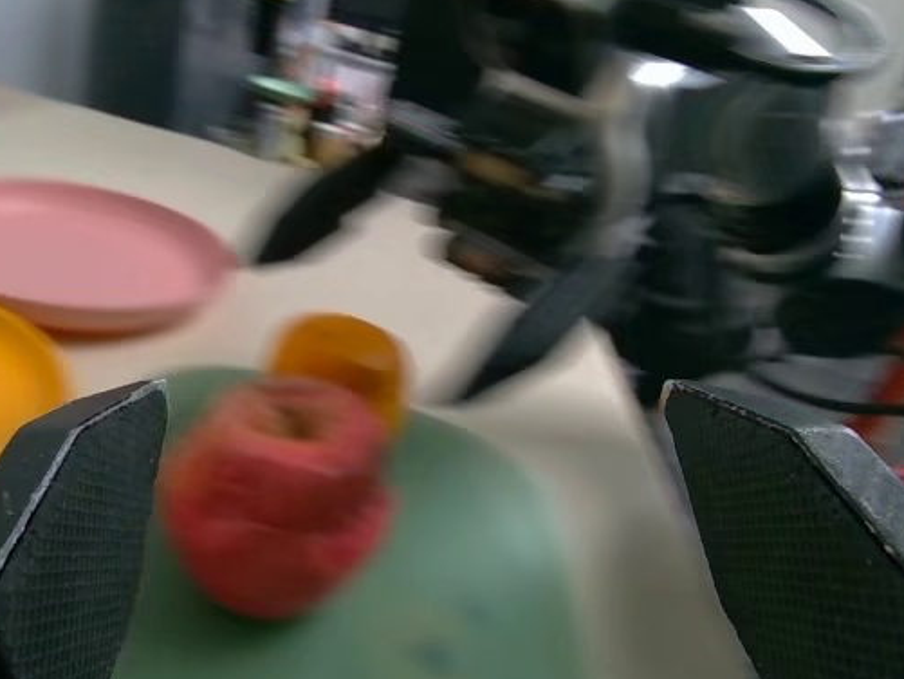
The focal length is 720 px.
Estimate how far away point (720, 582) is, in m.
0.085
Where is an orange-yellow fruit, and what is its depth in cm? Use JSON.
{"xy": [338, 363], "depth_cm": 30.4}
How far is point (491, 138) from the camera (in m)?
0.232
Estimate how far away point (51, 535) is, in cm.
6.6
